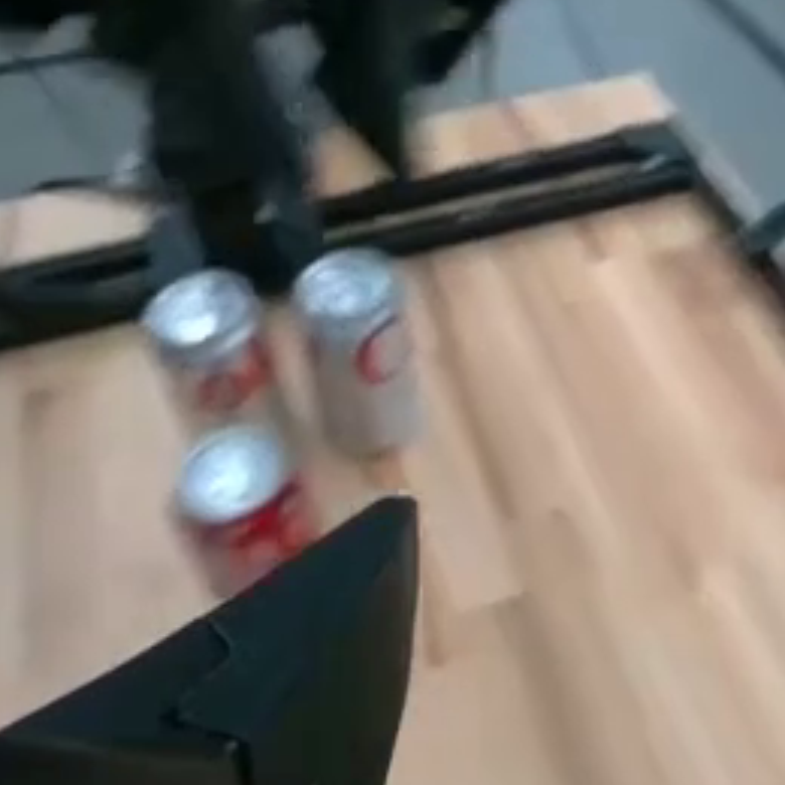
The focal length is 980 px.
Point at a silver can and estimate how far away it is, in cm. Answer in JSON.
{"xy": [203, 312], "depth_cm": 54.4}
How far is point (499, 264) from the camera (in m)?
0.756
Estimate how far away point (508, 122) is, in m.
0.882
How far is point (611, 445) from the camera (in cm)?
63.4
